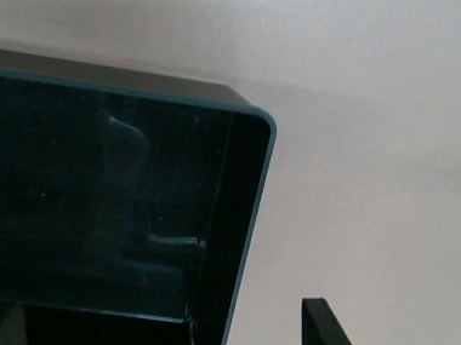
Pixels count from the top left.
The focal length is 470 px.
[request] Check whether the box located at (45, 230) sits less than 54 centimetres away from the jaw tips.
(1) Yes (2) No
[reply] (1)
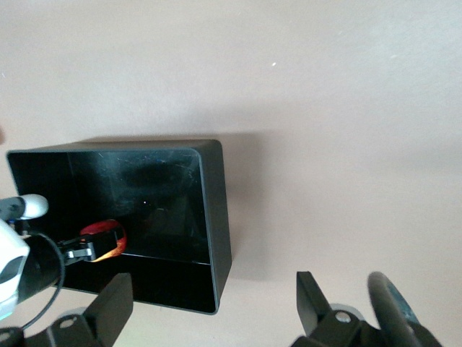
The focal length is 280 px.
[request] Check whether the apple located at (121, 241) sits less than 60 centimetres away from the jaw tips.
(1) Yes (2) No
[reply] (1)
